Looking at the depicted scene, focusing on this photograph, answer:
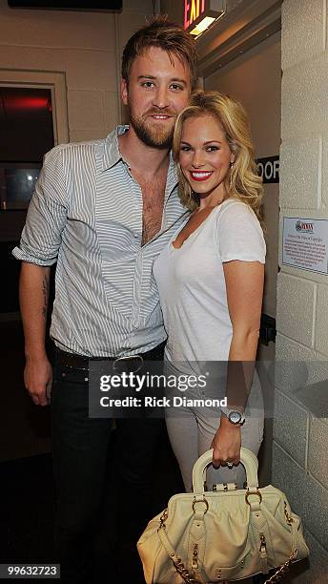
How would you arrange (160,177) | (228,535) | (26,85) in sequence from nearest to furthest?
(228,535) → (160,177) → (26,85)

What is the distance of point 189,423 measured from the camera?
4.66 ft

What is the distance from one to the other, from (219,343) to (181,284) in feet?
0.62

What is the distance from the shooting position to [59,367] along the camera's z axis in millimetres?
1609

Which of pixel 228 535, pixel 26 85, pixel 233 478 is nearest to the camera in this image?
pixel 228 535

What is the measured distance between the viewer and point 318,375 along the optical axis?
1.31 m

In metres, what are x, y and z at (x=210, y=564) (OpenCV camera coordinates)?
(0.11, 0.65, 1.13)

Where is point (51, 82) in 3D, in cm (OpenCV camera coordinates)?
(-67, -124, 280)

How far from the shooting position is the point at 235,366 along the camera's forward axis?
49.2 inches

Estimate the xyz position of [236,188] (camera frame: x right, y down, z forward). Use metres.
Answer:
(0.21, -0.30, 1.35)

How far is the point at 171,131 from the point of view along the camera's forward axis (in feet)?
4.78

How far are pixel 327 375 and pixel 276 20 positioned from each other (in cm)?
124

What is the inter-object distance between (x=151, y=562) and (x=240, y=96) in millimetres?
1819

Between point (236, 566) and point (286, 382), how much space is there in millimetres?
564

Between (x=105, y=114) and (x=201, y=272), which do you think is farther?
(x=105, y=114)

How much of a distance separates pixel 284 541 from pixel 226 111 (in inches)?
44.0

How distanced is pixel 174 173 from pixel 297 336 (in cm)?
68

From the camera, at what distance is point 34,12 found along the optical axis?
266 cm

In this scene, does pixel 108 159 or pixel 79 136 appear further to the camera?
pixel 79 136

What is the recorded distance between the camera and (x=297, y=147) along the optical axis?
1.35 m

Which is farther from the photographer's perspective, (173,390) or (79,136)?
(79,136)

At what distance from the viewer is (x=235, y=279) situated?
1.19 meters

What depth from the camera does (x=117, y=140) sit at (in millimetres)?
1575
